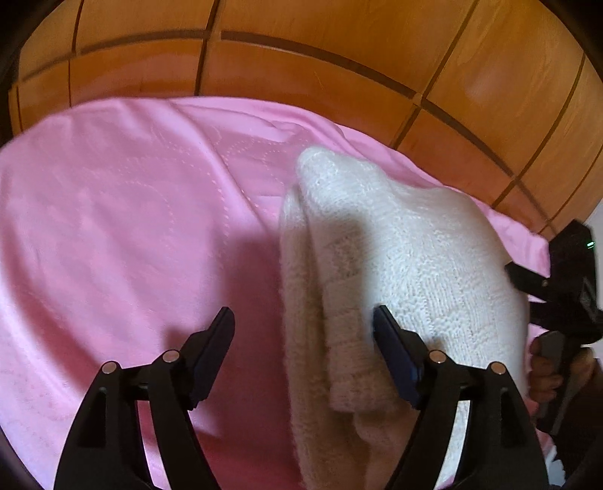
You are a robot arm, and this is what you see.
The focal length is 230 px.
Quick one: depth of the pink bedsheet at (113,226)?
Options: 5 inches | 2 inches | 1 inch | 3 inches

5 inches

what depth is the white knitted garment at (396,264) at
Options: 7 inches | 3 inches | 2 inches | 5 inches

5 inches

From where this photo was taken, how far away is the spot at pixel (349,409)?
Options: 2 inches | 3 inches

3 inches

camera distance: the spot at pixel (182,78) less than the spot at pixel (263,433)?
Options: Yes | No

No

Which one is less deep in the scene, the spot at pixel (450,318) or the spot at pixel (158,246)?
Options: the spot at pixel (158,246) | the spot at pixel (450,318)

the spot at pixel (450,318)

How far would I have to move to get from the white knitted garment at (396,264) to the pink bedsheet at (113,226) in a straight line?
Options: 16 inches | 8 inches

8 inches

Which is the more distant of the spot at pixel (373,323) and the spot at pixel (146,167)?
Options: the spot at pixel (146,167) | the spot at pixel (373,323)

the spot at pixel (146,167)

In three-dimensional space, how far apart are the spot at pixel (373,323) and the spot at pixel (450,318)?
Options: 4 inches | 2 inches

2 inches

